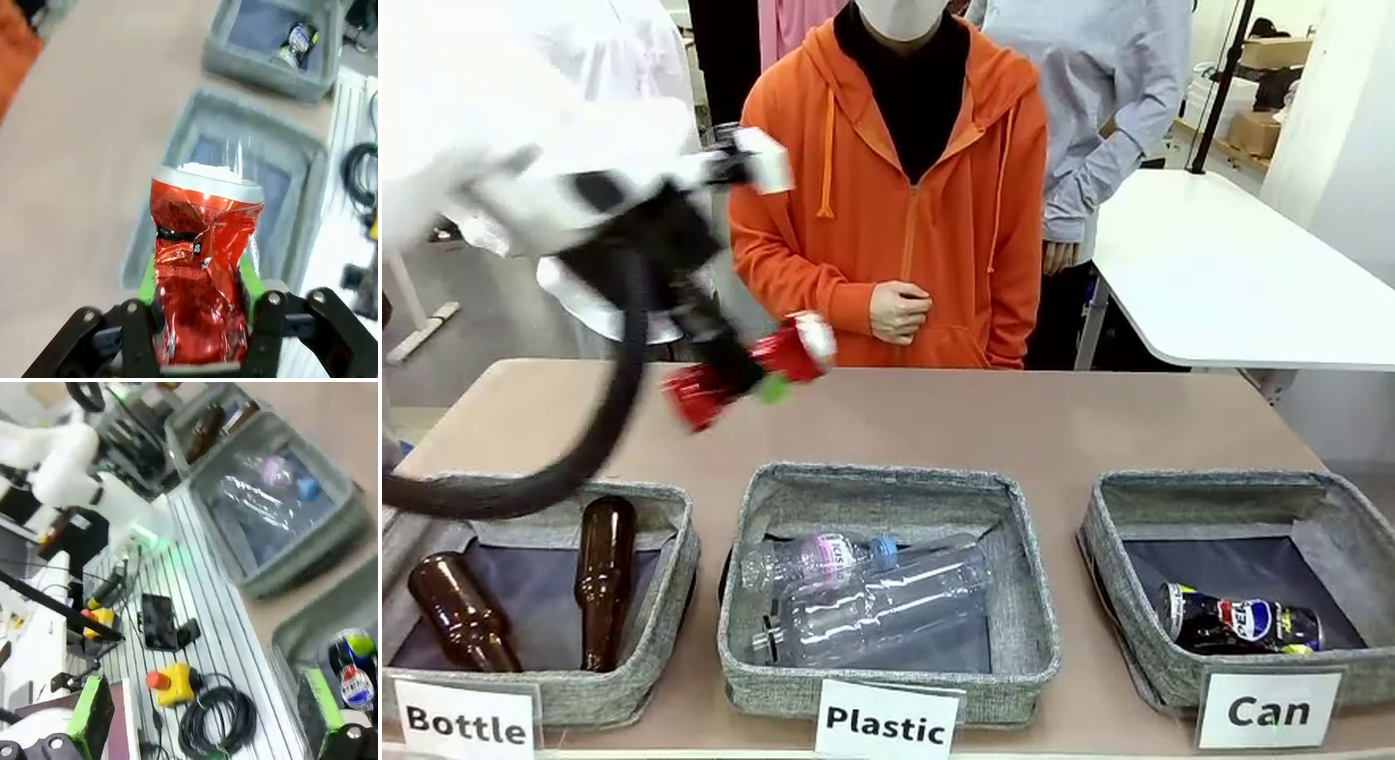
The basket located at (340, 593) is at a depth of 39.0 centimeters.
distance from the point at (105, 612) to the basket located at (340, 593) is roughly 70.8 centimeters
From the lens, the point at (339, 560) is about 48.1 centimeters away.
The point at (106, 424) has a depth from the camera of 198.8 centimeters.
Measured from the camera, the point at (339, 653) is 36.8 centimeters away.
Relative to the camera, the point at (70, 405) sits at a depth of 260.3 centimeters.
